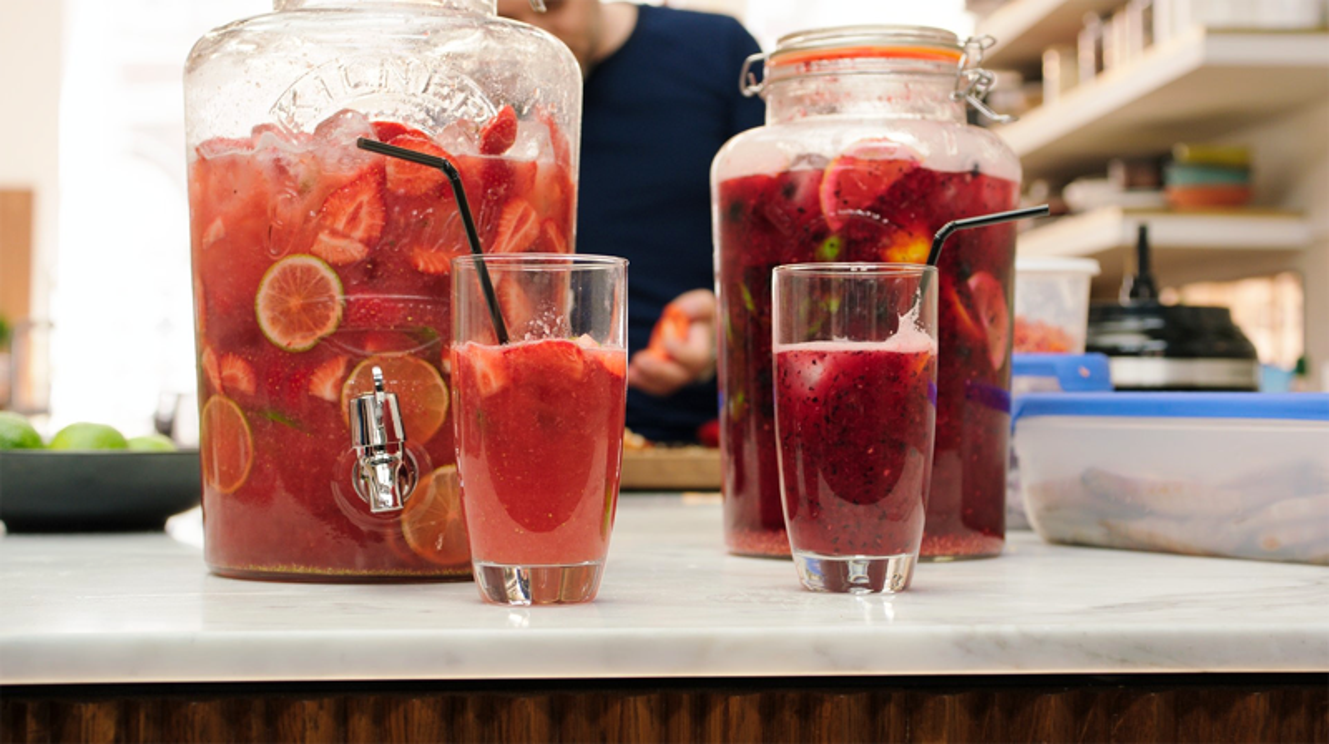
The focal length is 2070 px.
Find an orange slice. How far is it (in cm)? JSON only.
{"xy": [407, 389], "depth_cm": 100.7}
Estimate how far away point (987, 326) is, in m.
1.125
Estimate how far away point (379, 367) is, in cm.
99.2
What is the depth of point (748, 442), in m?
1.128
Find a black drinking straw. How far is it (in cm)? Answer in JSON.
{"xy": [460, 208], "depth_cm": 97.2}
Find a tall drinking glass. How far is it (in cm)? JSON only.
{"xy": [539, 420], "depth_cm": 91.1}
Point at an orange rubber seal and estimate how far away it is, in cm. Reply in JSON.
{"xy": [866, 53], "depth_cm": 113.0}
